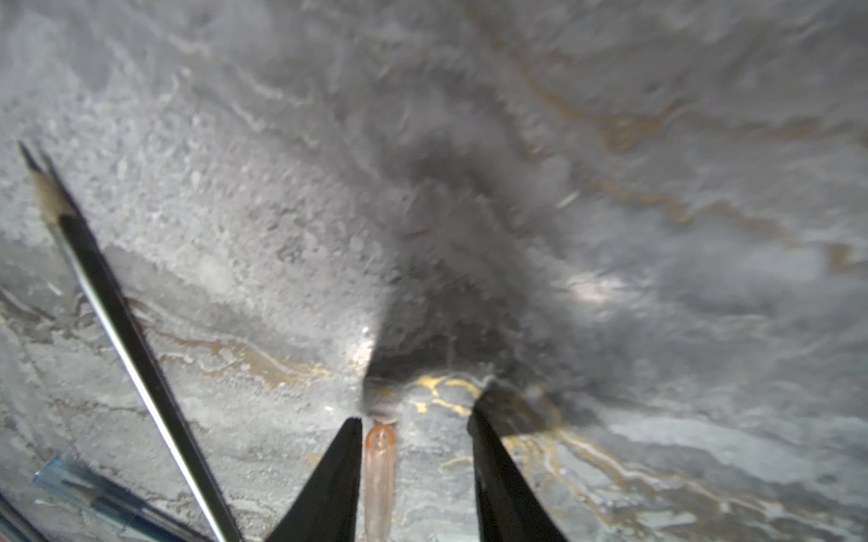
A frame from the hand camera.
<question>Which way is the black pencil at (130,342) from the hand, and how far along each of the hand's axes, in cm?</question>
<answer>left 10.0 / up 1.9 / forward 1.8</answer>
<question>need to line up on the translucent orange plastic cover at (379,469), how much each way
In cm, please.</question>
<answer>left 1.6 / down 2.4</answer>
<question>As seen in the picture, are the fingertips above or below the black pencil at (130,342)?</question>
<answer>below</answer>
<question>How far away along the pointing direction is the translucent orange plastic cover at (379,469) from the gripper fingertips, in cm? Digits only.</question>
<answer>0.5</answer>
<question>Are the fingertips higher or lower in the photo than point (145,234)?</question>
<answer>lower</answer>
